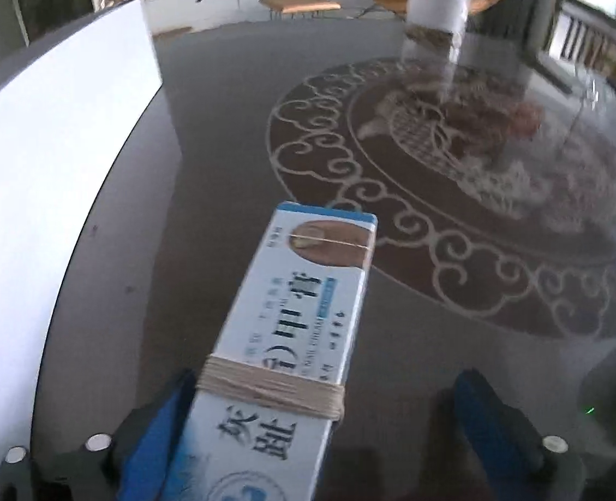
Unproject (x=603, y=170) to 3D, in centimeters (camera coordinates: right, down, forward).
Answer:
(25.7, -7.8, 20.3)

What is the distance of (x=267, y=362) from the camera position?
0.10 m

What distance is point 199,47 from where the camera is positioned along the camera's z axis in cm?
36.1

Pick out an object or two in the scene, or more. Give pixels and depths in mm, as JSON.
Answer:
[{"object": "white roll", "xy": [438, 4], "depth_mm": 321}, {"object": "glossy dark table", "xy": [223, 120], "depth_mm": 230}, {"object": "long white-and-blue medicine box", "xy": [279, 364], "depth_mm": 94}]

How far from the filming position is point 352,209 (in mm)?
168

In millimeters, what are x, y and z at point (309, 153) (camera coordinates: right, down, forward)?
(1, -59, 199)

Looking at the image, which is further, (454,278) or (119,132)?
(119,132)

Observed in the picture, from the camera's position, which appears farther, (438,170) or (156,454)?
(438,170)

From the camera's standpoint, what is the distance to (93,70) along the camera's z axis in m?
0.17

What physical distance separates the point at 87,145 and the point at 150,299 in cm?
11.9

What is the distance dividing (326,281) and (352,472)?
67 mm

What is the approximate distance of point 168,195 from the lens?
0.18 m

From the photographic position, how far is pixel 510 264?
0.14 metres

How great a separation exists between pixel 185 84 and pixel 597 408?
38.9 centimetres

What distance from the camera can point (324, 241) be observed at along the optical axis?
12.4 centimetres

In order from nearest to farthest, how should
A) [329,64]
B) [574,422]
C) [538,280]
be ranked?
[574,422] → [538,280] → [329,64]

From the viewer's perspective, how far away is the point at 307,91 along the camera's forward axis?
0.831 ft

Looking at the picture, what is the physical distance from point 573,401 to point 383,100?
23.9cm
